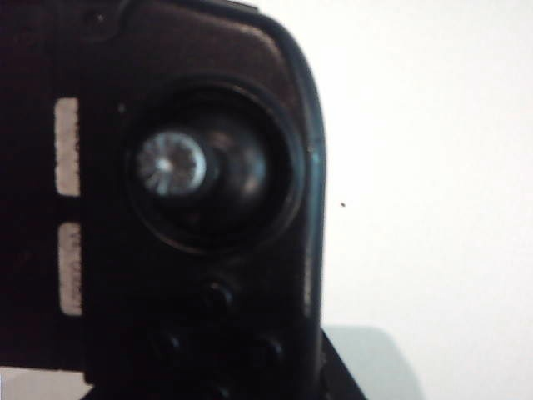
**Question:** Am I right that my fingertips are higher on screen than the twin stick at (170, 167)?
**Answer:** no

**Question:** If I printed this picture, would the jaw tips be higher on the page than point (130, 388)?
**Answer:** yes

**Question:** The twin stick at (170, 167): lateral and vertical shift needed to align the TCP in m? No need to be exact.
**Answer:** left by 0.01 metres / up by 0.05 metres

